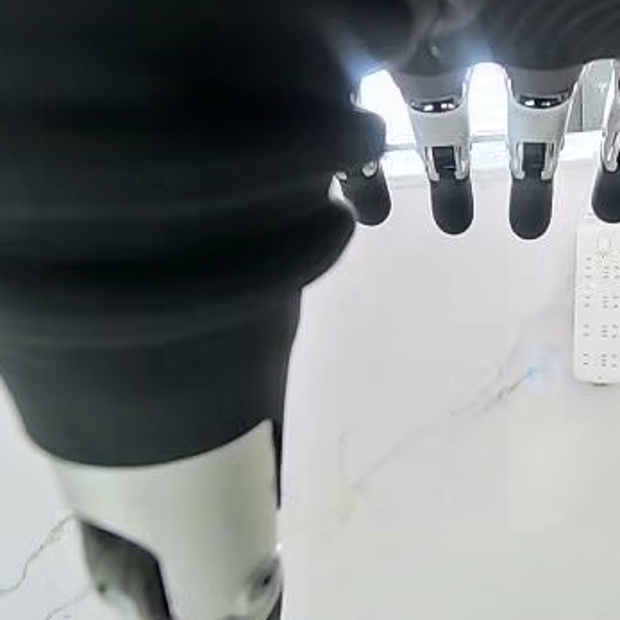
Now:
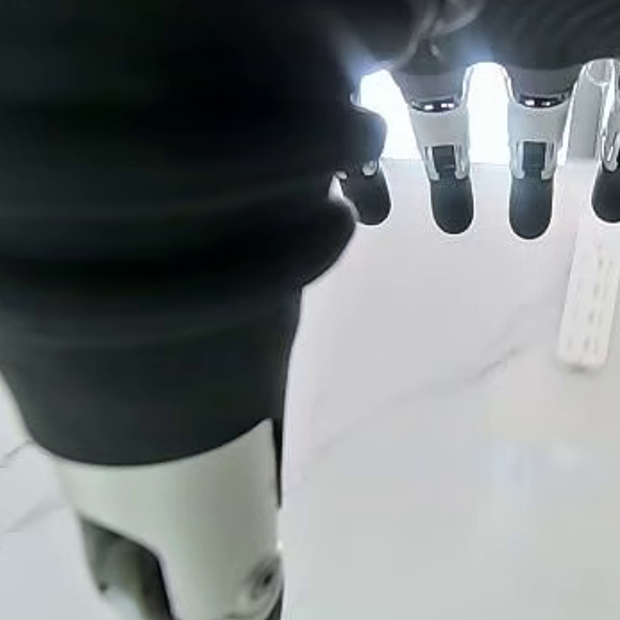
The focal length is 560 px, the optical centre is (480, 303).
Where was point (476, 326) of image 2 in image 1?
[484, 353]
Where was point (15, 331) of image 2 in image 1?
on the gripper
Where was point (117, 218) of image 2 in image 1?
on the gripper
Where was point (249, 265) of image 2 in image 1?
on the gripper
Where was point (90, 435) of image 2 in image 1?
on the gripper
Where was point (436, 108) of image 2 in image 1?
on the gripper
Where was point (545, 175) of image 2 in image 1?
on the gripper
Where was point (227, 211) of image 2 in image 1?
on the gripper
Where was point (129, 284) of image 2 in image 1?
on the gripper
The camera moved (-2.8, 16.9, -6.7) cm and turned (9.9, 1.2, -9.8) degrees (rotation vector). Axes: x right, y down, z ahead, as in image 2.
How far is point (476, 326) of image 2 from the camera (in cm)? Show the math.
In image 1: (484, 353)
Lens distortion: small
Corrected for the turn = (484, 353) rotated by (-9.9, -1.2, 9.8) degrees = (455, 452)
Shift in y = 452 − 326 = 126 px
Pixels from centre = 452 − 303 = 149 px
Depth = (focal length × move down − pixels from centre × move ahead) / shift = (560 × 16.9 − 149 × (-6.7)) / 126 = (9464 − (-998.3)) / 126 = 10462.3 / 126 = 83.0 cm
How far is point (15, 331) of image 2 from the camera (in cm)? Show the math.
In image 1: it moves with the camera, so can't triangulate
Depth by eye ≈ 5.2 cm
